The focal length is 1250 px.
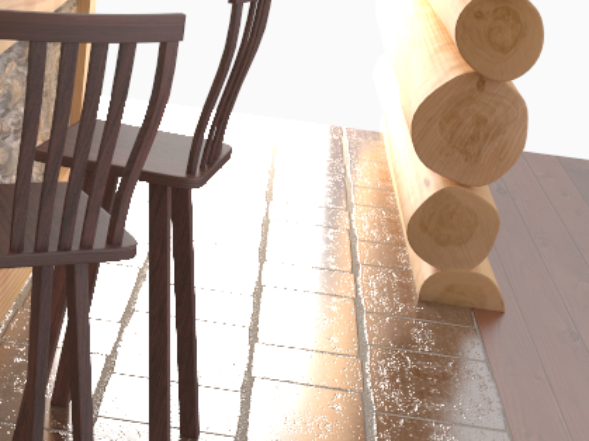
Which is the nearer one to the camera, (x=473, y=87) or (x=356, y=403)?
(x=356, y=403)

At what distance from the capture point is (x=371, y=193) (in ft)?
20.1

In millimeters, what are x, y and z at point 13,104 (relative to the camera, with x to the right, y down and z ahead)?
(-904, -376, 3986)

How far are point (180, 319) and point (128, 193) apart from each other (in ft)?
3.34

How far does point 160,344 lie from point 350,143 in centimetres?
396

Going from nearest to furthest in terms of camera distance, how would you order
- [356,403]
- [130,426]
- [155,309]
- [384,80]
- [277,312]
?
1. [155,309]
2. [130,426]
3. [356,403]
4. [277,312]
5. [384,80]

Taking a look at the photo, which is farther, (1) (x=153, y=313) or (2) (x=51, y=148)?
(1) (x=153, y=313)

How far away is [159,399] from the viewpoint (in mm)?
3173

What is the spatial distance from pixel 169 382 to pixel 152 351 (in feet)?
0.31

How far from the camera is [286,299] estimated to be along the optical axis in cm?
464

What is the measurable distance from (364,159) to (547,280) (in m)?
1.68

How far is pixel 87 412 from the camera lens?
2.58m

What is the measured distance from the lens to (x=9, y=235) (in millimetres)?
2413

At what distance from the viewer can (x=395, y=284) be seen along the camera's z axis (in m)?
4.96

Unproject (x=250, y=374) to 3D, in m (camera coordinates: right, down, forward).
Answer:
(-0.14, 0.49, 3.98)

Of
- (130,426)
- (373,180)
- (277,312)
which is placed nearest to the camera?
(130,426)

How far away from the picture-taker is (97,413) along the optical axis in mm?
3562

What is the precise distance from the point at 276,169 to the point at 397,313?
179cm

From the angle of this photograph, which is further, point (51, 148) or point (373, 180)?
point (373, 180)

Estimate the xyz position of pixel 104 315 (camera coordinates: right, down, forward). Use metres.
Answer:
(-0.65, 0.32, 4.25)

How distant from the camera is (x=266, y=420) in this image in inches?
145

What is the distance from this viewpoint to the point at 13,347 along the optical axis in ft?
12.8

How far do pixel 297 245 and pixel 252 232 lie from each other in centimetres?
21
